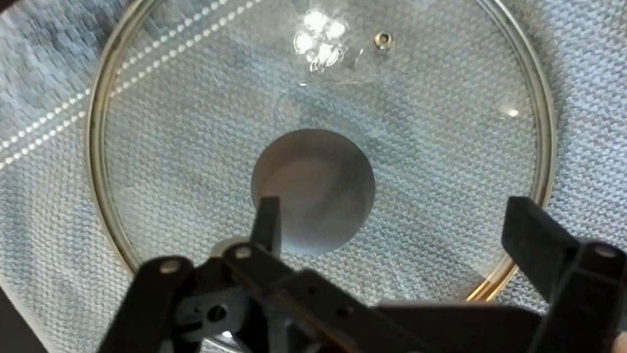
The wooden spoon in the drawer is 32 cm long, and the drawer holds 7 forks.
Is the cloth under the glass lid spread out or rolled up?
The cloth is spread out beneath the lid.

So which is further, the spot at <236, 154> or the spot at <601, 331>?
spot at <236, 154>

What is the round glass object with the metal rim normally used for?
Covering a pot or pan

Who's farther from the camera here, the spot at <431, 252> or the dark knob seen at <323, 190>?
spot at <431, 252>

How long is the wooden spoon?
32 cm

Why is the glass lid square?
The glass lid is actually round, not square.

